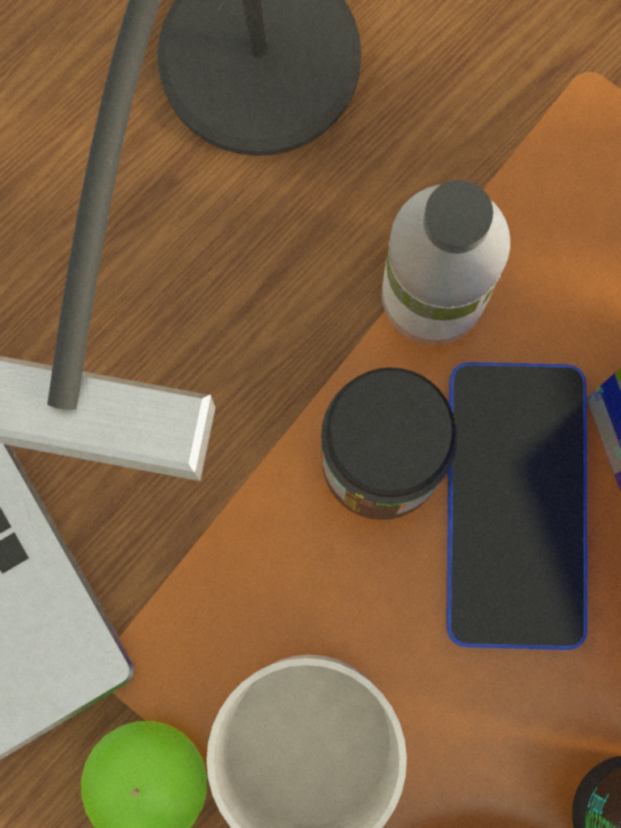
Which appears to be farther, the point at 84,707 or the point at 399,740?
the point at 84,707

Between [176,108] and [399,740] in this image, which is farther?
[176,108]

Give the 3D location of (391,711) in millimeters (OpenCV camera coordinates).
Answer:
(36, 133, 639)

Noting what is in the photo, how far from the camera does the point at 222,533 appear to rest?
2.490ft

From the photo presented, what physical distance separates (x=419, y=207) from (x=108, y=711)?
30.8 centimetres

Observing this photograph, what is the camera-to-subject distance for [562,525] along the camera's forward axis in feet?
2.458

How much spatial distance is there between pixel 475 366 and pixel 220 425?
141 mm

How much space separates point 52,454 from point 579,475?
28.1cm

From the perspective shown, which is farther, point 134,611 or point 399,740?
point 134,611

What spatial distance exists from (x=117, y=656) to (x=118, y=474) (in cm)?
9.7

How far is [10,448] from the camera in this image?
0.757 meters

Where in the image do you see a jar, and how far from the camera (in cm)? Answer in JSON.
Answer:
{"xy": [387, 442], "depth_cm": 64.5}

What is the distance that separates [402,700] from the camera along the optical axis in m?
0.745

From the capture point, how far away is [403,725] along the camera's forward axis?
74.3 cm

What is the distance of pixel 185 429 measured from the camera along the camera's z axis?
44.8cm

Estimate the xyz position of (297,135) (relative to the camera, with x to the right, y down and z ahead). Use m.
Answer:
(-0.007, -0.151, 0.776)

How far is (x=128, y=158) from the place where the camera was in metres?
0.792

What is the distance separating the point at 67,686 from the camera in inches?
28.97

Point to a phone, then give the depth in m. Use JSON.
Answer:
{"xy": [517, 507], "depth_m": 0.751}
